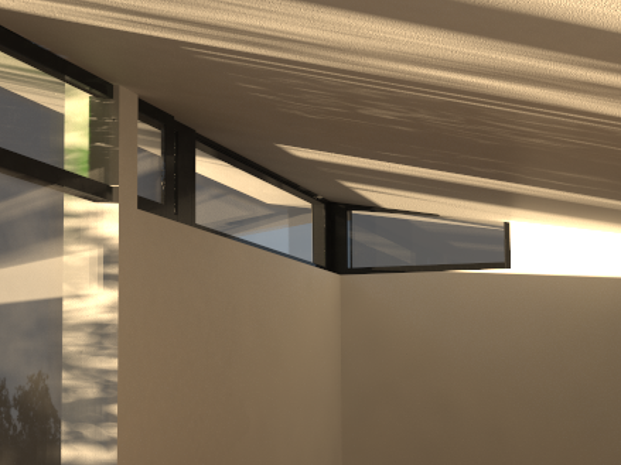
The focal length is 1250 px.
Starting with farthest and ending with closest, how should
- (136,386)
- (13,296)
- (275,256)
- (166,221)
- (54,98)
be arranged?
(275,256) > (166,221) > (136,386) > (54,98) > (13,296)

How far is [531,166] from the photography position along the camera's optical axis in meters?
5.76

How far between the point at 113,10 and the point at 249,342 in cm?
280

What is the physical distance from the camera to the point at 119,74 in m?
5.26

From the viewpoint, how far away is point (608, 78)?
154 inches

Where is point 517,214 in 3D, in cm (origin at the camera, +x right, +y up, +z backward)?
(124, 12, -752)

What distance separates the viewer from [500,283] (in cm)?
787

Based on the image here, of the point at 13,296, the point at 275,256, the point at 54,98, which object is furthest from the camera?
the point at 275,256

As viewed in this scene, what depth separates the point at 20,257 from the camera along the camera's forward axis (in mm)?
4779

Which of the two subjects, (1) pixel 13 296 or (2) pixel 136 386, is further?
(2) pixel 136 386

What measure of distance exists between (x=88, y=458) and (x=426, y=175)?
238 centimetres

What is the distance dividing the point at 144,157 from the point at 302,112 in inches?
30.8

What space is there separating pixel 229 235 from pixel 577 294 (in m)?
2.30

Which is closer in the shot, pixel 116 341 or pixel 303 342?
pixel 116 341

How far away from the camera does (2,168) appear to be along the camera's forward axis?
471 centimetres

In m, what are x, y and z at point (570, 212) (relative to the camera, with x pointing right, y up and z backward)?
(1.48, 0.12, -7.08)

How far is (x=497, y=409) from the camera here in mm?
7767

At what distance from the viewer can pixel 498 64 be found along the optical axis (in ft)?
13.1

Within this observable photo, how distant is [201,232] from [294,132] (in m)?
0.70

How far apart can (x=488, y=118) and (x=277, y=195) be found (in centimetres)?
277

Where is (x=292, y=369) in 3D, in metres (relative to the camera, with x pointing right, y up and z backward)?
(-0.10, -0.78, -7.27)

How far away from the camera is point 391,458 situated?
7950 mm
